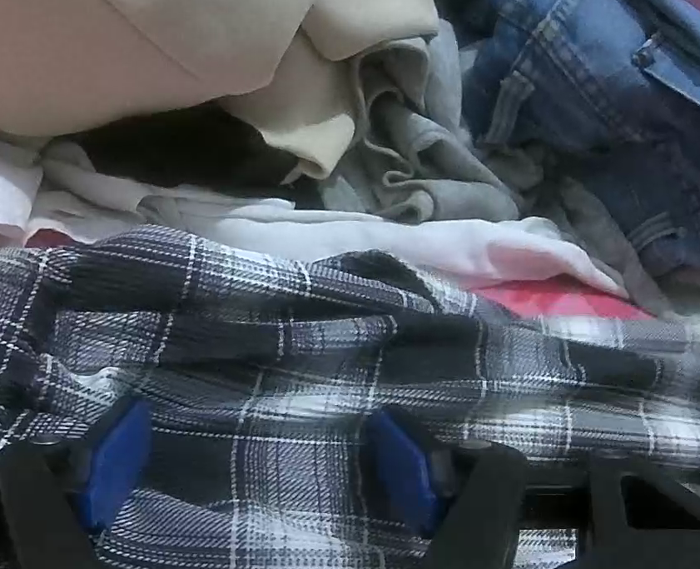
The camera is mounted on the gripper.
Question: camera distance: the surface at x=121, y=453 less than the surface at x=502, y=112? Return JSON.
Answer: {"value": true}

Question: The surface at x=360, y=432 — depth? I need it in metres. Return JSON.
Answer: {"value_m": 0.147}

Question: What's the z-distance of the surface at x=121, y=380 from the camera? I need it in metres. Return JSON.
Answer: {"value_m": 0.140}

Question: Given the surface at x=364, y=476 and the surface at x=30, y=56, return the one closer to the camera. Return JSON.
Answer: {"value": "surface at x=364, y=476"}

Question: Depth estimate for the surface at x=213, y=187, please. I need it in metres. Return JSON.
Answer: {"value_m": 0.277}

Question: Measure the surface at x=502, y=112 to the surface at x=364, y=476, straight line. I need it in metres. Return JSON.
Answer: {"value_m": 0.237}

